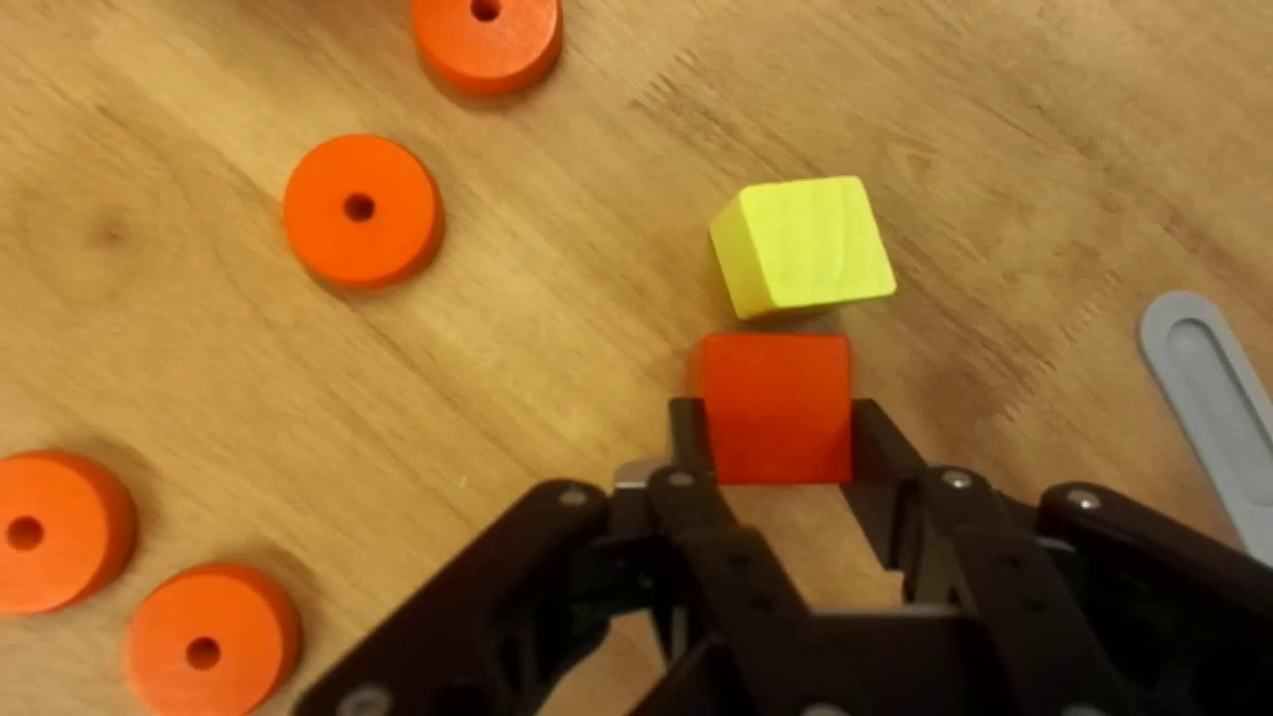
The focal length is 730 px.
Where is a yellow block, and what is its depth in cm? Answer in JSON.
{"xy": [802, 257], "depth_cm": 16.2}
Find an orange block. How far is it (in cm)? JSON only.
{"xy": [767, 379], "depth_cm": 16.4}
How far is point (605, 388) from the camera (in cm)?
19.1
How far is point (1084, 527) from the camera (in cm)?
11.3
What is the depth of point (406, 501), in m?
0.18
